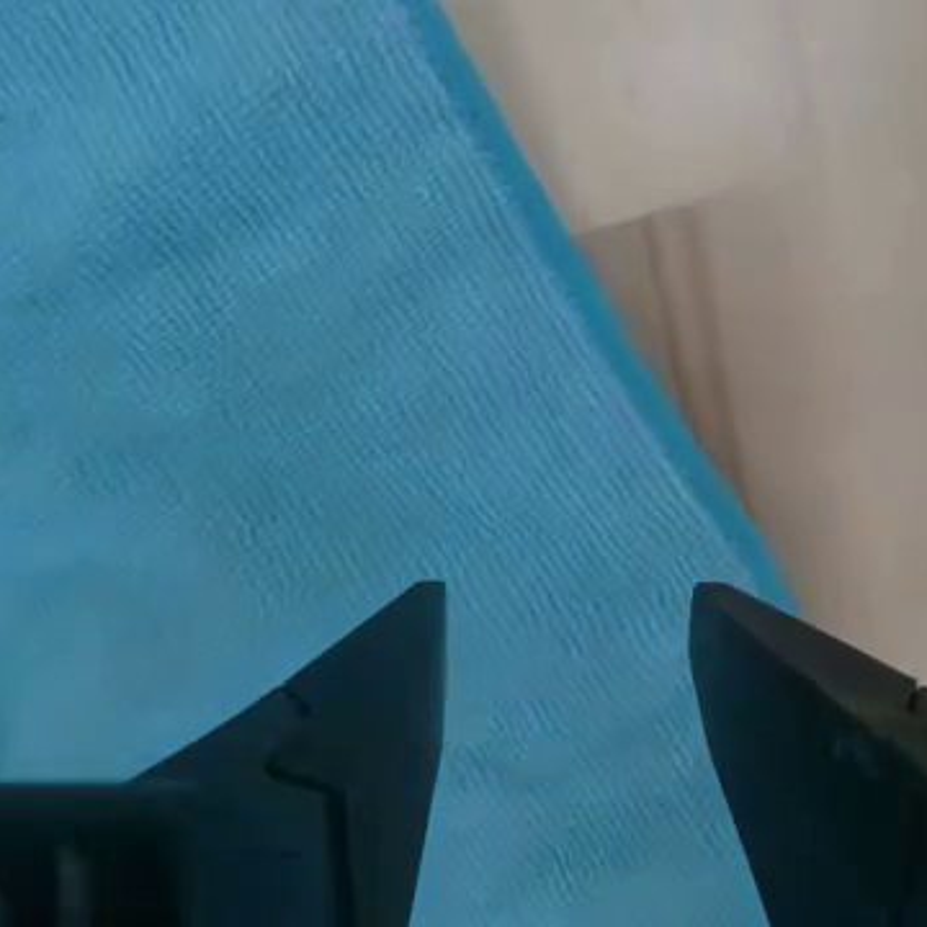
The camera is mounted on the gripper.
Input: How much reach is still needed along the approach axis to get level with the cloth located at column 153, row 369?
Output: It's 3.8 cm.
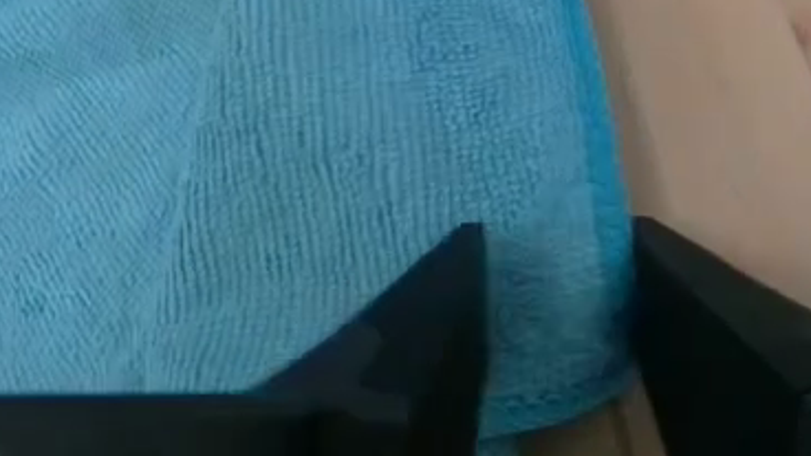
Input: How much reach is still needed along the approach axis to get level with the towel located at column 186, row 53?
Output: It's 5.4 cm.
